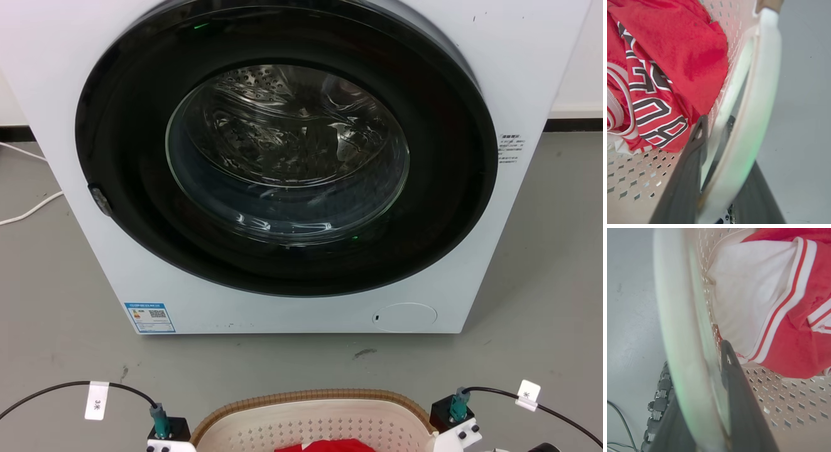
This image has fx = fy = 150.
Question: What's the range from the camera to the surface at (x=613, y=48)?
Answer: 17.5 centimetres

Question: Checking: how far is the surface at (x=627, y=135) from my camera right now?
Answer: 19.6 centimetres

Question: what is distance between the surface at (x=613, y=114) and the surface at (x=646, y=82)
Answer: 6.2 centimetres

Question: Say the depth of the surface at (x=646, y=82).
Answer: 17.0 centimetres

